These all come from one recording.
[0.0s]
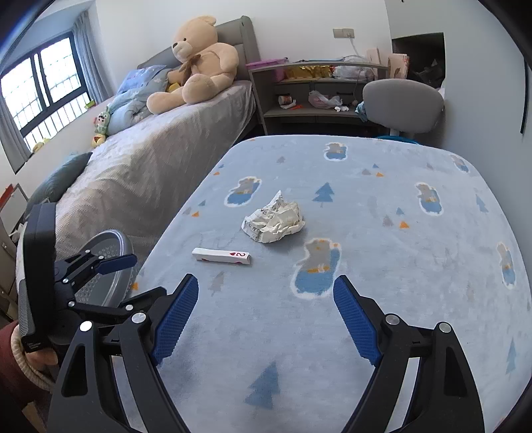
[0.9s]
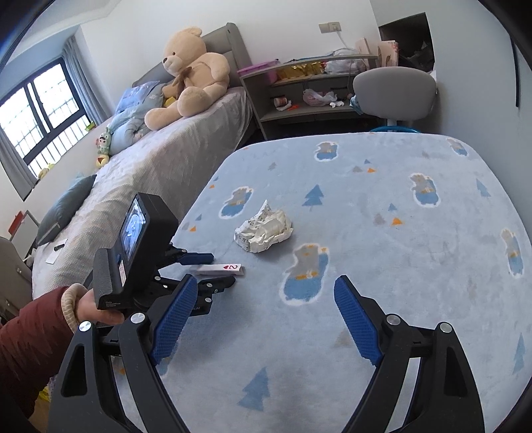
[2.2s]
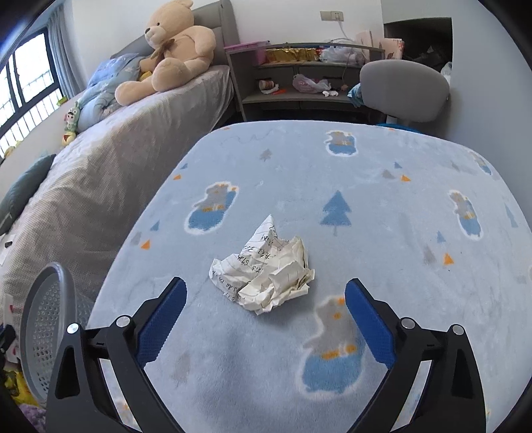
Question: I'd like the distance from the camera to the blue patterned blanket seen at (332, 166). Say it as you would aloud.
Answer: two hundred sixty-six millimetres

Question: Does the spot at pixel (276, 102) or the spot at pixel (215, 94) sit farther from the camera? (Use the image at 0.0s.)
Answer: the spot at pixel (276, 102)

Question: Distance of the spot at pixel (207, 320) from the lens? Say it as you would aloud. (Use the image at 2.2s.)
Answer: one hundred fifty-eight millimetres

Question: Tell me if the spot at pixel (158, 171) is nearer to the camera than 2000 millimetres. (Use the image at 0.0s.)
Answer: yes

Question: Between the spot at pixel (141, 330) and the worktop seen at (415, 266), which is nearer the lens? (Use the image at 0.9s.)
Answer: the spot at pixel (141, 330)

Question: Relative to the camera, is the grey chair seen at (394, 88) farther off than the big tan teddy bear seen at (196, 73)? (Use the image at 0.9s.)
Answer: no

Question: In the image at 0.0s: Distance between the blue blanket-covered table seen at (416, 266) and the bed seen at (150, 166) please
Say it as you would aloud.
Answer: eight hundred fifty-eight millimetres

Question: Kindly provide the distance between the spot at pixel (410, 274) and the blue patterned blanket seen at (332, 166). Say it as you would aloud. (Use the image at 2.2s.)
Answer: one hundred seventy-five millimetres

